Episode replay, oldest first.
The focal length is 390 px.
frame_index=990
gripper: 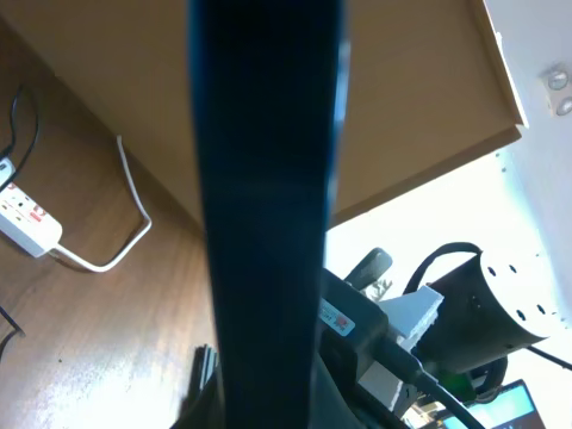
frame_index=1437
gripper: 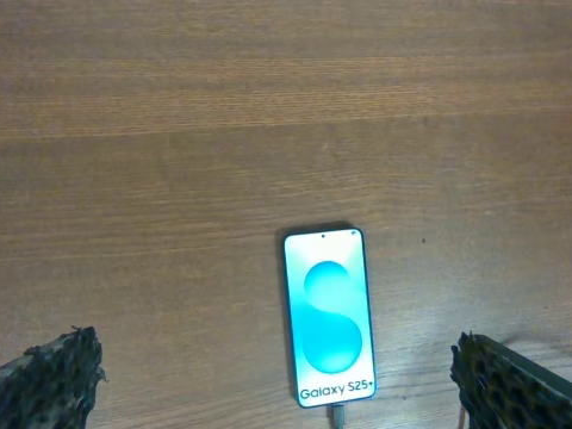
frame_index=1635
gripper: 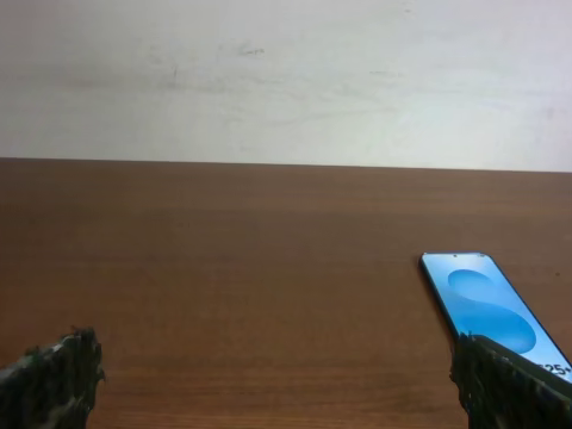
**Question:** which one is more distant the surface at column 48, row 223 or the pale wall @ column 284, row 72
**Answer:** the pale wall @ column 284, row 72

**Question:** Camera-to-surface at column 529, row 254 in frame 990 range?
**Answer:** 2.82 m

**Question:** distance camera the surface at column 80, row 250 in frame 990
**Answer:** 0.63 m

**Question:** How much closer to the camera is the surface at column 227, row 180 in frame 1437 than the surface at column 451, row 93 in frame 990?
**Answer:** 0.48 m

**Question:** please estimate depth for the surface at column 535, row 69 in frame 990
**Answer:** 2.40 m

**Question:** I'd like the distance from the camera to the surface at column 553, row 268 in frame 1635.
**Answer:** 0.41 m

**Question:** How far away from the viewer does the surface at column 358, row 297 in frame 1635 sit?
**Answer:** 0.36 m

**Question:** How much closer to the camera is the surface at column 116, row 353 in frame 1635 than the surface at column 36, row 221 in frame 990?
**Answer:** 0.25 m

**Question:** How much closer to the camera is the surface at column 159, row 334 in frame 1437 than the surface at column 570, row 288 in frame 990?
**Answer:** 2.49 m

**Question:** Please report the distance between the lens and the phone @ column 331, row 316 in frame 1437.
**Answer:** 0.35 m

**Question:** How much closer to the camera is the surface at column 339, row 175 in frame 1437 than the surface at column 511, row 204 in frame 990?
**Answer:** 2.34 m

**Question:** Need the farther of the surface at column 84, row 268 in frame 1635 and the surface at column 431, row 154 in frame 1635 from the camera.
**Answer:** the surface at column 431, row 154 in frame 1635

